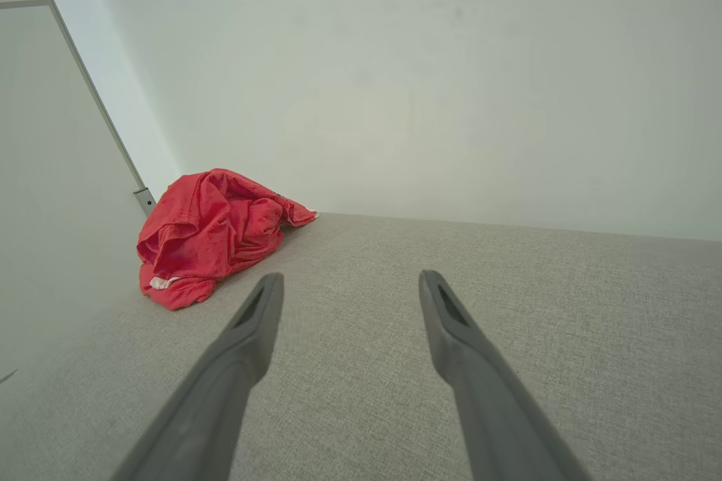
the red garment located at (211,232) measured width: 12.3 cm.
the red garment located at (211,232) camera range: 37.3 cm.
